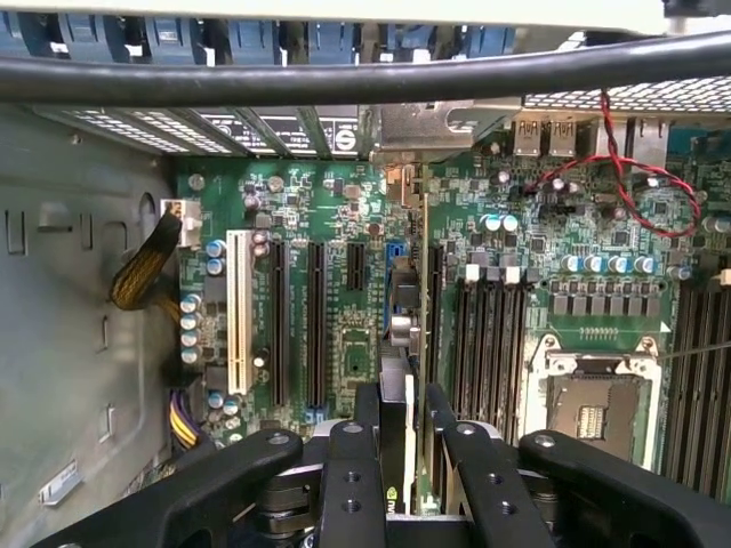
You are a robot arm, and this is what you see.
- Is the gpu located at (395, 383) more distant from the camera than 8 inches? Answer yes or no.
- No
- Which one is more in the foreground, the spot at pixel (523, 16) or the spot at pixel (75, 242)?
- The spot at pixel (523, 16)
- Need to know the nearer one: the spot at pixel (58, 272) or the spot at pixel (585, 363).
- The spot at pixel (58, 272)
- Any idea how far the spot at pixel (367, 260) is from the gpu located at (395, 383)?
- About 4.3 inches
